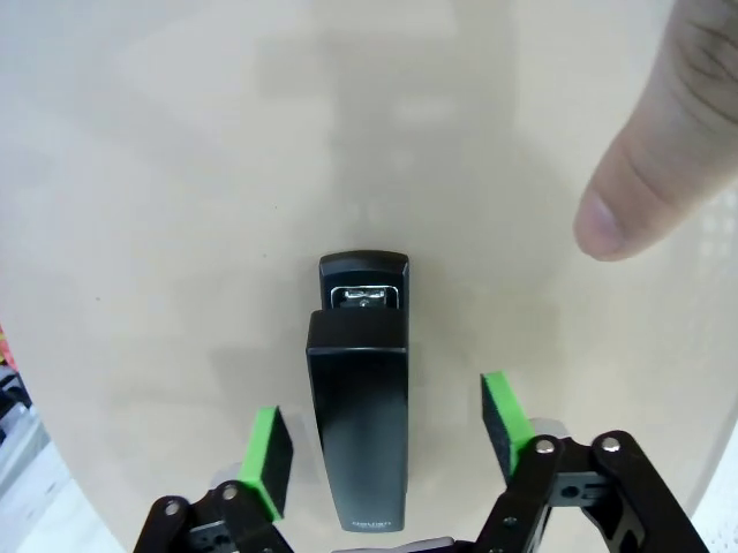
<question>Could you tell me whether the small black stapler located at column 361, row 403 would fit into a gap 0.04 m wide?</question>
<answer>yep</answer>
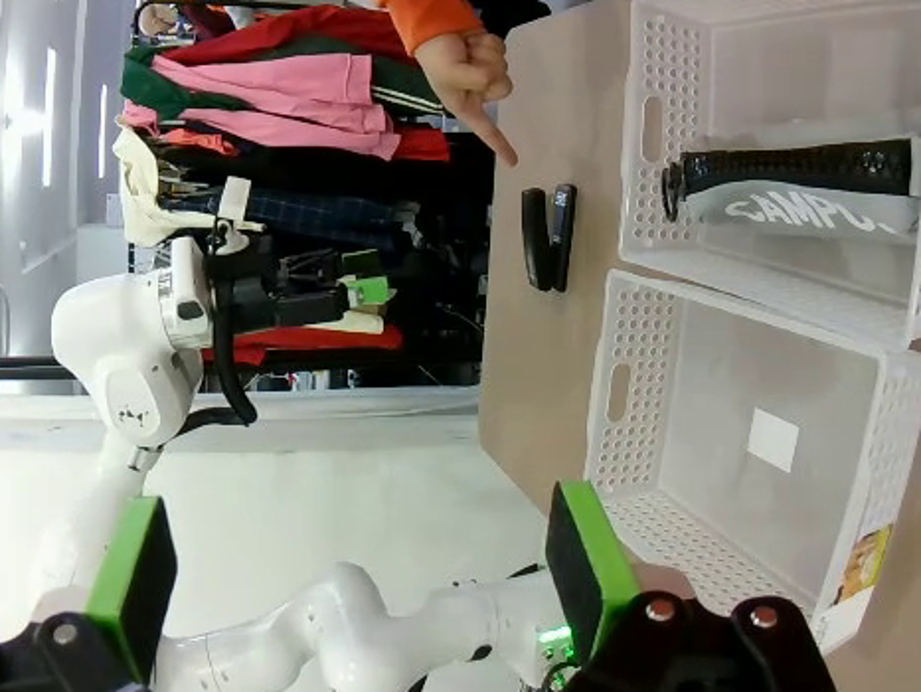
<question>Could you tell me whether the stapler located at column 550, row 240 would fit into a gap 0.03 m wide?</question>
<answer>nope</answer>
